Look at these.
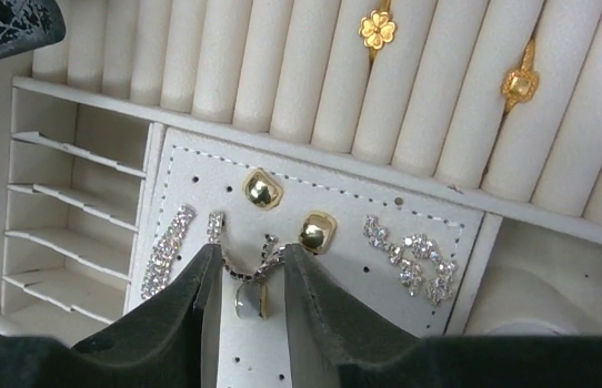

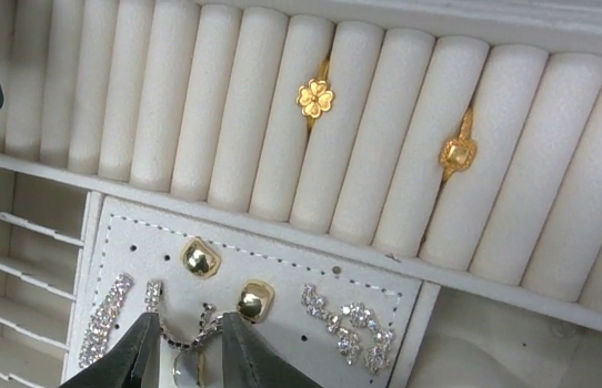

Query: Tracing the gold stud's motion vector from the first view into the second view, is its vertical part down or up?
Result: down
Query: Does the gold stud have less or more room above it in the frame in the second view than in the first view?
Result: more
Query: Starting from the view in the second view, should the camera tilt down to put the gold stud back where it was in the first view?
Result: yes
